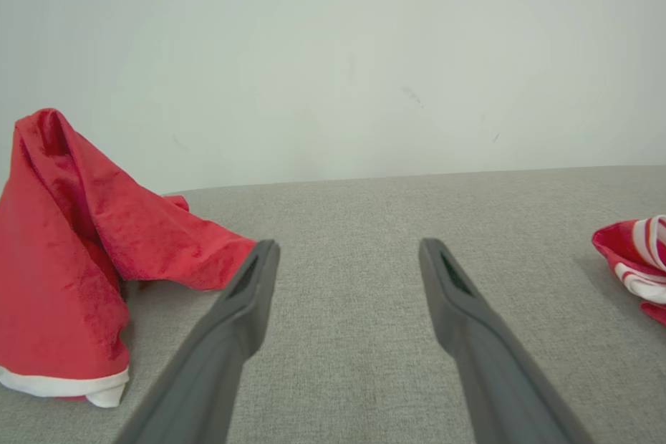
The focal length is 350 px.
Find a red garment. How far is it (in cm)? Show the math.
Location: (87, 232)
Opposite edges: (2, 382), (135, 183)
Span in pixels = sqrt((135 - 2)^2 + (382 - 183)^2) = 239 px
Physical span: about 15.1 cm
Distance = focal length * physical span / span in pixels = 350 * 15.1 / 239 = 22.1 cm
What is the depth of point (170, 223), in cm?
27.3
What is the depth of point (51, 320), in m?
0.201
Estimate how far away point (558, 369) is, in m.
0.209
